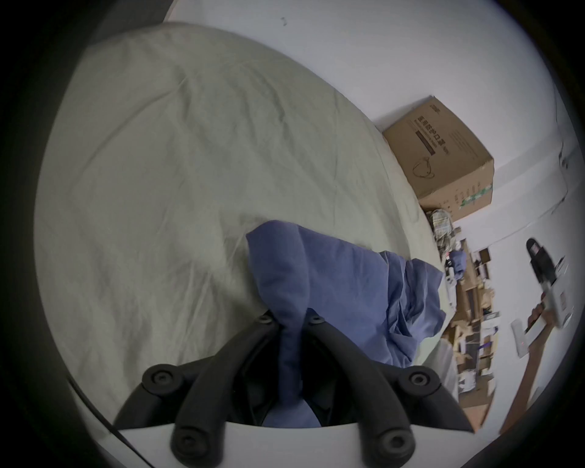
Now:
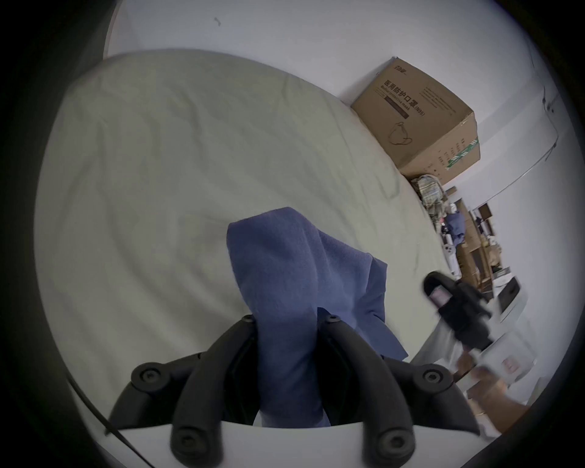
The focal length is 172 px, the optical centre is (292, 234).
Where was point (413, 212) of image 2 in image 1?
[427, 240]
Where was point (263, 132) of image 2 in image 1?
[329, 135]
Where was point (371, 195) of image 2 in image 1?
[401, 215]
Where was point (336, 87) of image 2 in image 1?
[373, 113]
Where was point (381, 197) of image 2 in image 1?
[407, 220]
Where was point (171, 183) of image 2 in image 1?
[263, 147]
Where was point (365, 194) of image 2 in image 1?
[397, 213]
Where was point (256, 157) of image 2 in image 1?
[328, 154]
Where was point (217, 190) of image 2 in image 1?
[303, 170]
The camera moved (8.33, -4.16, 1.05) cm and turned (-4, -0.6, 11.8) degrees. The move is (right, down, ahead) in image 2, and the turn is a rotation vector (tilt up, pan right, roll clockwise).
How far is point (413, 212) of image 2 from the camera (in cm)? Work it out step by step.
Match in image 1: (427, 240)
Lens distortion: too large to triangulate
Depth by eye: about 51.5 cm
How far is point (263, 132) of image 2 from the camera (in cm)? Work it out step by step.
Match in image 1: (329, 135)
Lens distortion: too large to triangulate
Depth by eye: about 27.1 cm
